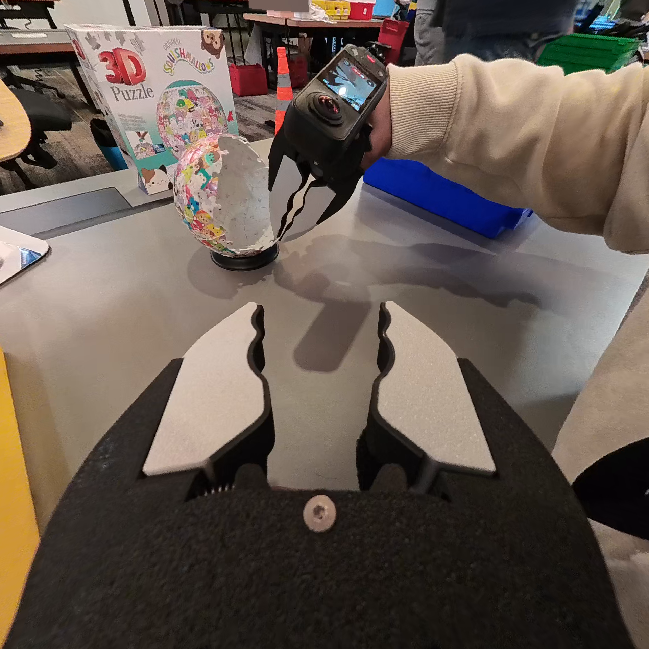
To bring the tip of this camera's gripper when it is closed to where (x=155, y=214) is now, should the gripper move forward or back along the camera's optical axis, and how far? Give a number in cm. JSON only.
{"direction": "forward", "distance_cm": 28.0}

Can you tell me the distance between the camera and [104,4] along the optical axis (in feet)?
12.547

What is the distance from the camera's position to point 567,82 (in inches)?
9.47

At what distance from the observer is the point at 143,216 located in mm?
419

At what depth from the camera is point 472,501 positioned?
2.14 inches

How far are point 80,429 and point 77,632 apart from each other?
242 millimetres

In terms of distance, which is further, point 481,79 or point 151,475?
point 481,79

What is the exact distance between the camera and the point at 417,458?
63 mm

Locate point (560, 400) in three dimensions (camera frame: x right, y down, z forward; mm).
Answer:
(216, 69, 249)

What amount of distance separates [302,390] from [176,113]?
477 mm

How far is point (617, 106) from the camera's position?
0.746 ft

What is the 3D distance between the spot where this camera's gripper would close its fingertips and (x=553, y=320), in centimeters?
31.6

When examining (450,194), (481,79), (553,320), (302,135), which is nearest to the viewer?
(302,135)

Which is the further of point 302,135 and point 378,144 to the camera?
point 378,144

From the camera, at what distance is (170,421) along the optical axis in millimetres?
70

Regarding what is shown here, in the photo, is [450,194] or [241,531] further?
[450,194]

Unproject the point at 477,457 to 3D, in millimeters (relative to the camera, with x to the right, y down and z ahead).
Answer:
(35, 30, 62)

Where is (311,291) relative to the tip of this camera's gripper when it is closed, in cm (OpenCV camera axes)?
(-1.4, -3.0, 18.6)

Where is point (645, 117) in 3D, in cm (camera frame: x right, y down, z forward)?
(25.6, -16.5, 21.7)

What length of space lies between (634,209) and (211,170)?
382mm

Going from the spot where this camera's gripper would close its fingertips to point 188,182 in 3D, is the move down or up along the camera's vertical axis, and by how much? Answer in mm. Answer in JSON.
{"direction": "up", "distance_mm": 127}

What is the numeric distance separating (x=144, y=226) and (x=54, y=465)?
0.328m

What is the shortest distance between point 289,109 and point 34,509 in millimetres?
310

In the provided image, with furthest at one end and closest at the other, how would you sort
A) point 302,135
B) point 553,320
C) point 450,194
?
1. point 450,194
2. point 553,320
3. point 302,135

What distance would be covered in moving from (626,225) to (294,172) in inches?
12.38

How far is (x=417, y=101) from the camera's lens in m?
0.256

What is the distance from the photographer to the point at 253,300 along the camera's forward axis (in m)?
0.314
